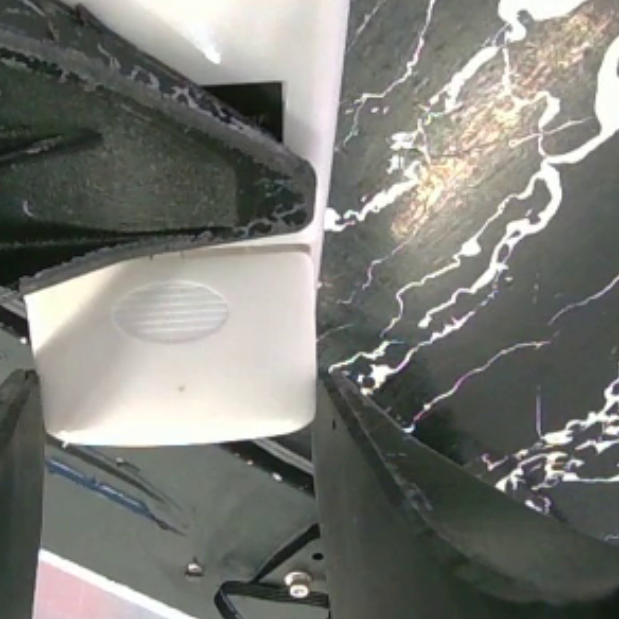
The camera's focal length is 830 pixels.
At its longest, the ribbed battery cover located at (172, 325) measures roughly 1.9 cm.
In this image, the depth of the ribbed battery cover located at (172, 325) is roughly 14.2 cm.
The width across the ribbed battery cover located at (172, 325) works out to 1.1 cm.
